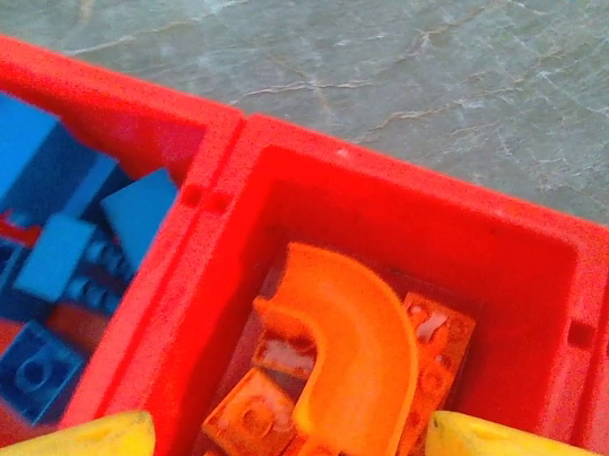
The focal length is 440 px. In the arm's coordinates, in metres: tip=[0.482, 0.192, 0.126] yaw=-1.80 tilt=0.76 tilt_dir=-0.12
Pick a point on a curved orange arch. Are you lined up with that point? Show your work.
Curved orange arch: pixel (358, 339)
Going straight down, the gripper lands at: (305, 423)
Offset right in the picture ≈ 0.018 m
Offset up in the picture ≈ 0.026 m
Picture right, in the arm's axes = (cos(yaw), sin(yaw)) = (cos(-1.80), sin(-1.80)) = (-0.227, -0.974)
Picture up, in the arm's axes = (-sin(yaw), cos(yaw)) = (0.974, -0.227)
Move = offset right × picture right + offset up × picture up = 0.018 × (-0.227, -0.974) + 0.026 × (0.974, -0.227) = (0.021, -0.023) m
Target = tip + move = (0.482, 0.192) + (0.021, -0.023) = (0.503, 0.169) m
Length of the move = √(0.021² + (-0.023)²) = 0.031 m
Lined up (within 0.02 m)? 0.031 ≥ 0.02, so no
